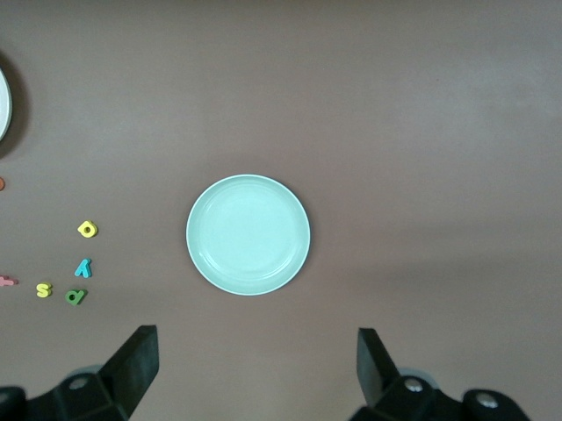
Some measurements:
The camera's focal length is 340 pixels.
<question>Which is further off, the spot at (532, 53) or the spot at (545, 396)?</question>
<answer>the spot at (545, 396)</answer>
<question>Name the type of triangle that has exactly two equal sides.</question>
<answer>Isosceles triangle</answer>
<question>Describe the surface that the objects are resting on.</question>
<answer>A plain, smooth greyish-brown surface</answer>
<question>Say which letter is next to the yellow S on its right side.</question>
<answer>A green letter is just to the right of the yellow S.</answer>
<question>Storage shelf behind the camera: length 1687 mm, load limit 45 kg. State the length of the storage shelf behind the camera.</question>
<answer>1687 mm</answer>
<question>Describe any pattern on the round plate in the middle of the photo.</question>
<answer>Plain, no pattern</answer>
